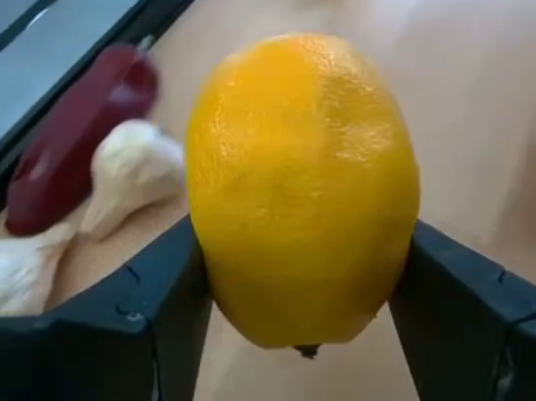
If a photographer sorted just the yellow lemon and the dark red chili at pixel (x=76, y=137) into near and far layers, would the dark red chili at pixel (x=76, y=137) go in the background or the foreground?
the background
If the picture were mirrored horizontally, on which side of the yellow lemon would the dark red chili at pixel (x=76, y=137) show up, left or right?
right
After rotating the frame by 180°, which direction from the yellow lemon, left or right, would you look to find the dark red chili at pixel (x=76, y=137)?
right
